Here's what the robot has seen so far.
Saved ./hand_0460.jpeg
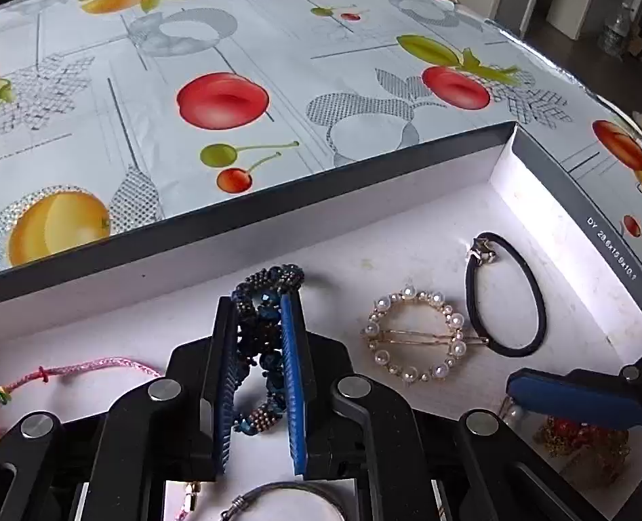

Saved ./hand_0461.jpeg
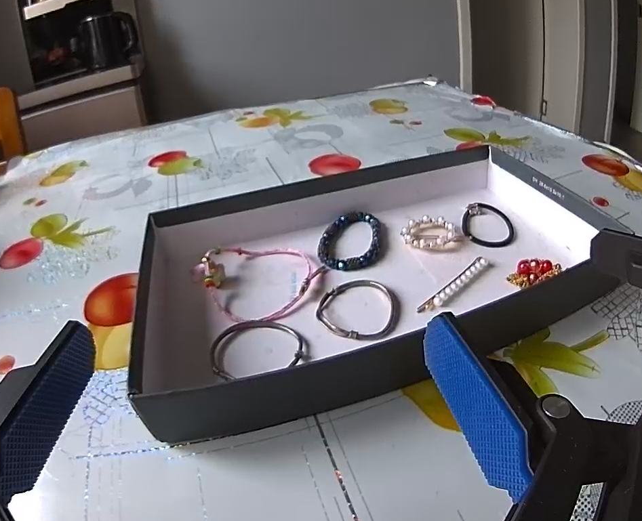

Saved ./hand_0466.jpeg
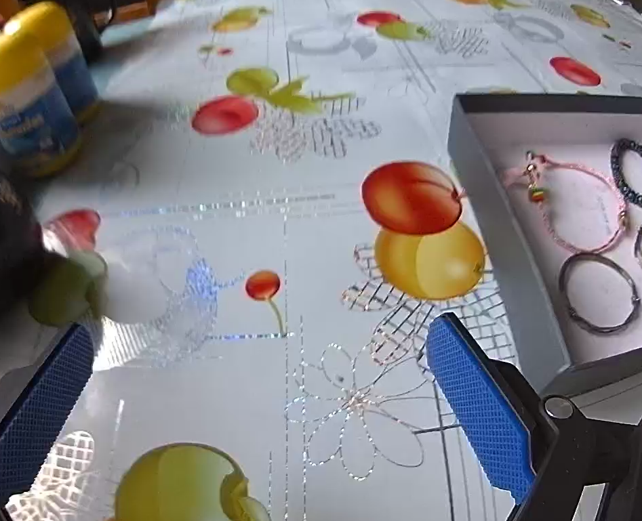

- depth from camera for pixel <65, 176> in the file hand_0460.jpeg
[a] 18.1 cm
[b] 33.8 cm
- [a]
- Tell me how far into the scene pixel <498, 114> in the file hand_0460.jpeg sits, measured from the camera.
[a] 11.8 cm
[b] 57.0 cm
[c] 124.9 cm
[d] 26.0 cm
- [d]
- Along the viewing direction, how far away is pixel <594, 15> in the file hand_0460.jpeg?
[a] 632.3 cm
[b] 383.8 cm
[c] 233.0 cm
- [c]
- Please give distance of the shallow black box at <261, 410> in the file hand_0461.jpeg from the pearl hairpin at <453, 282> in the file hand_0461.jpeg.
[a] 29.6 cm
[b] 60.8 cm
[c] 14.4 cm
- [c]
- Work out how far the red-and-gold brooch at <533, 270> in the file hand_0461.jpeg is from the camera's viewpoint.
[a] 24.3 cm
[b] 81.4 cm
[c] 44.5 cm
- [a]
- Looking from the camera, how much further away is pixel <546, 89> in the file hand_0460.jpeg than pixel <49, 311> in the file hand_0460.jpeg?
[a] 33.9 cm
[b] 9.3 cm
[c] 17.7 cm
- [c]
